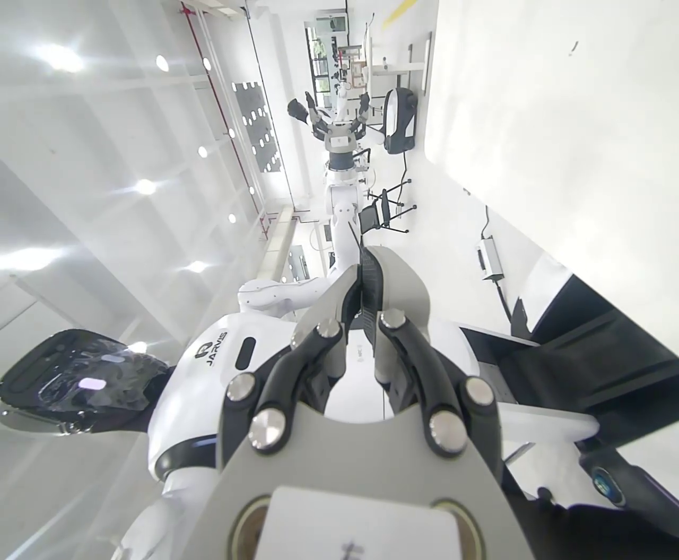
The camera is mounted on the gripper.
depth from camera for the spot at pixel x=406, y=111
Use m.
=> 2.63
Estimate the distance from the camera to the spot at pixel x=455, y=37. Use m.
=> 0.48
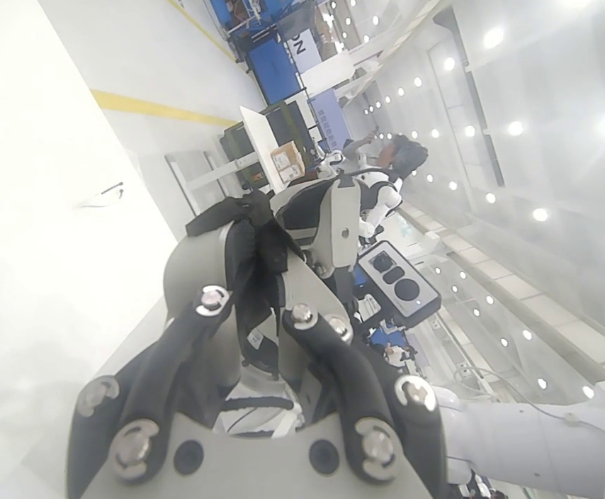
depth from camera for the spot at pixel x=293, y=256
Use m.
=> 0.13
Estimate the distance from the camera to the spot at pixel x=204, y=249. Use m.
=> 0.13
